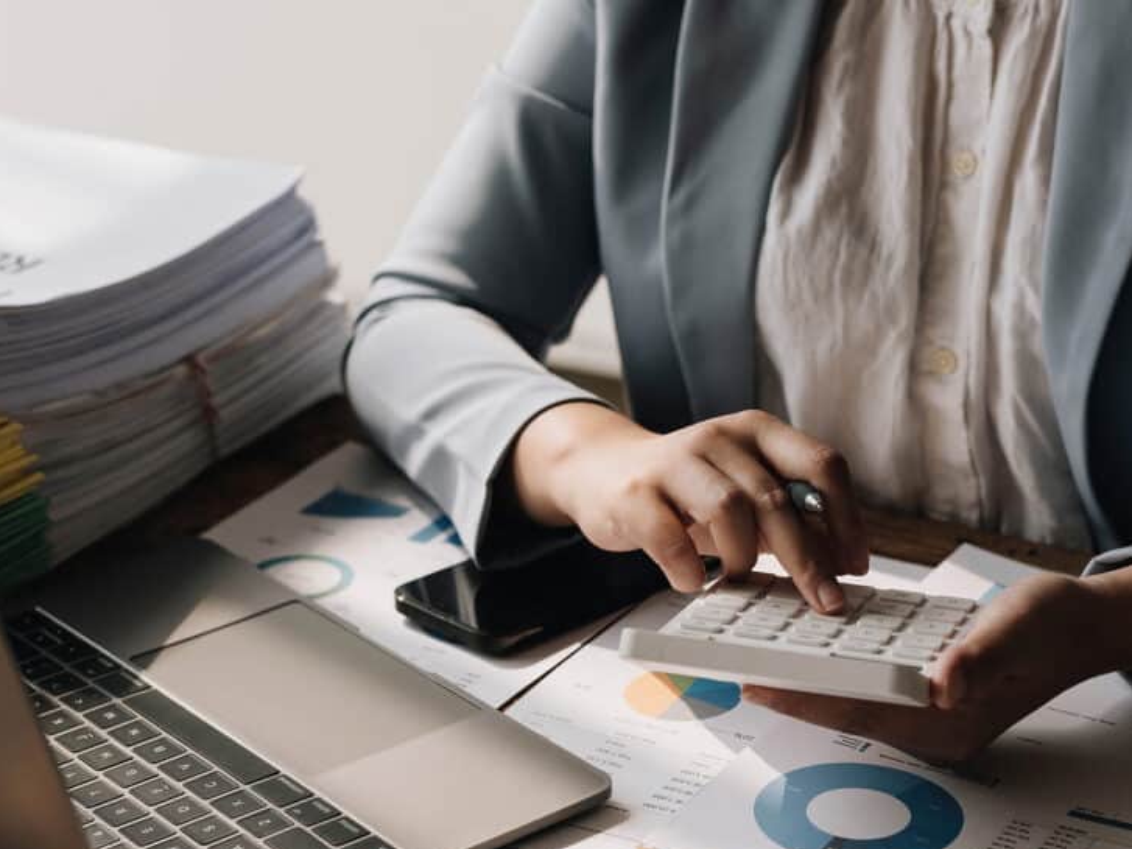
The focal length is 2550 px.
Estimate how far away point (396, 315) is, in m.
1.32
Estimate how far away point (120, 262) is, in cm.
125.9
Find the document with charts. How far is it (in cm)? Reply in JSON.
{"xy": [1062, 812], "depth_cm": 100.7}
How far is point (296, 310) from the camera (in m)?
1.40
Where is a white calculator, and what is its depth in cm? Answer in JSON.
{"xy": [807, 641], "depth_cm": 100.5}
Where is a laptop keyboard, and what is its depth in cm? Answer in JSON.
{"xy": [176, 795], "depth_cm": 101.2}
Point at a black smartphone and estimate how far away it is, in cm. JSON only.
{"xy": [530, 595], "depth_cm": 117.9}
